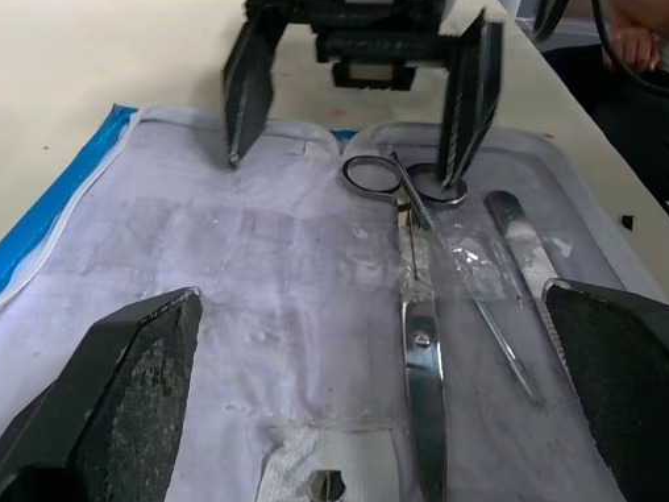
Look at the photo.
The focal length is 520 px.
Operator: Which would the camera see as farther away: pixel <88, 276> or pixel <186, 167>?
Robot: pixel <186, 167>
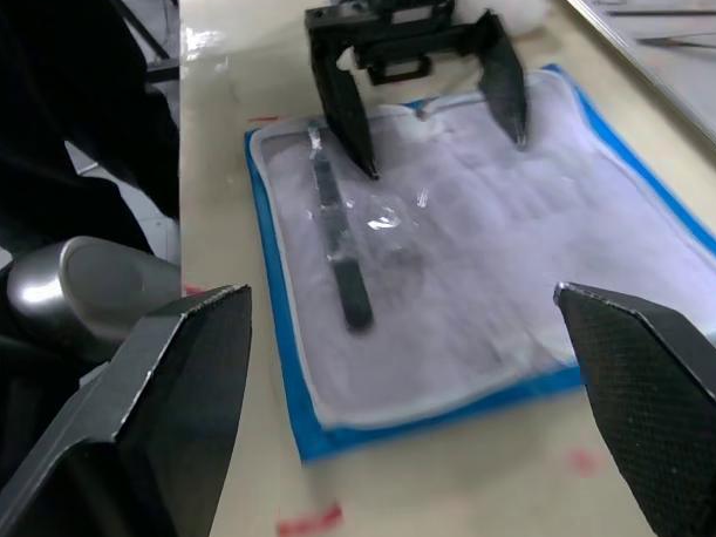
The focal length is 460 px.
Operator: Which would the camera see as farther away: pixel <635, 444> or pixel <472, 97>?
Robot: pixel <472, 97>
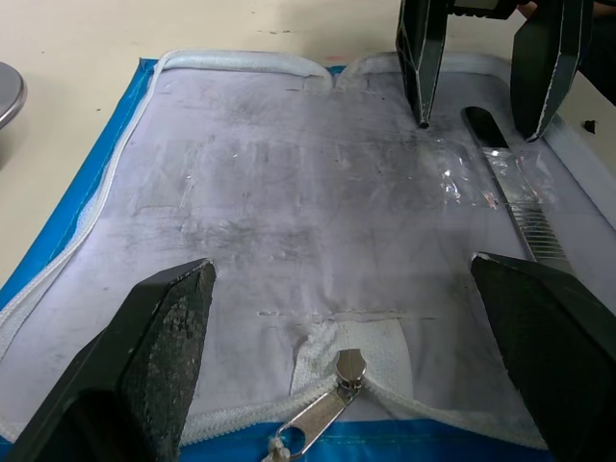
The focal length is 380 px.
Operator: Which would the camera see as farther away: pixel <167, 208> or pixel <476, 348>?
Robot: pixel <167, 208>
